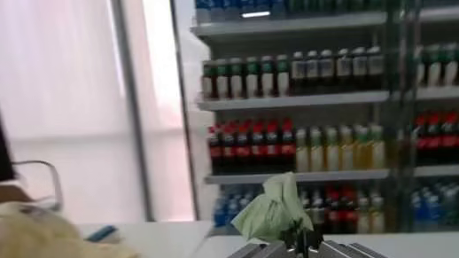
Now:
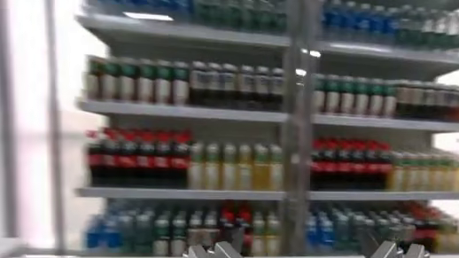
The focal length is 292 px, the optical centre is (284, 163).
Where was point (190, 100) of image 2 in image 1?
[292, 90]
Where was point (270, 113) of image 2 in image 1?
[369, 94]
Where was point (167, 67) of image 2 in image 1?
[269, 62]
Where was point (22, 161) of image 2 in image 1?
[150, 156]
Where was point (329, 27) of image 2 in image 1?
out of view
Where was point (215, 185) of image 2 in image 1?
[320, 168]
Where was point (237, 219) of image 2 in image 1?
[341, 198]
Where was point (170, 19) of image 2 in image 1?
[269, 14]
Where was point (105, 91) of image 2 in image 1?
[218, 91]
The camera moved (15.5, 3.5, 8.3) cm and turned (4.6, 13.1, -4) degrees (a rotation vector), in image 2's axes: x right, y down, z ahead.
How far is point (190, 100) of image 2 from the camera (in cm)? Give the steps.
Match in image 1: (292, 90)
Lens distortion: small
Without the rotation = (292, 90) rotated by (-4.6, -13.1, 4) degrees = (229, 112)
Parallax in x = 229 − 190 = 39 px
Pixels from centre = 229 − 284 = -55 px
Depth = (focal length × move right − pixels from centre × move ahead) ÷ parallax = (292 × 15.5 − (-55) × 8.3) ÷ 39 = (4526 − (-456.5)) ÷ 39 = 4982.5 ÷ 39 = 127.8 cm
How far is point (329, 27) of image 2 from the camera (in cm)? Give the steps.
Match in image 1: out of view, so can't triangulate
Depth by eye ≈ 137.4 cm
